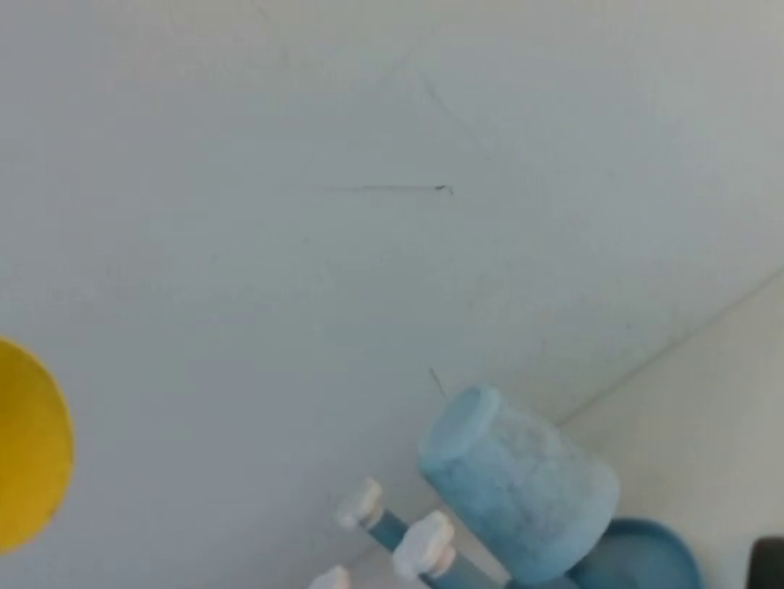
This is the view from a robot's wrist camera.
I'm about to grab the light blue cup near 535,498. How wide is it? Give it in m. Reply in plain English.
A grasp on the light blue cup near 535,498 requires a jaw opening of about 0.066 m.
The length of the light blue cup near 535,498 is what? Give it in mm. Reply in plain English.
The actual length of the light blue cup near 535,498 is close to 99 mm.
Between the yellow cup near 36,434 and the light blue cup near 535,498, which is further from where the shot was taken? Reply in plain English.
Of the light blue cup near 535,498 and the yellow cup near 36,434, the one sitting further away is the light blue cup.
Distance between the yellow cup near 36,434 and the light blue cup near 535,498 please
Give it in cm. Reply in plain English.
From the yellow cup near 36,434 to the light blue cup near 535,498 it is 22.1 cm.
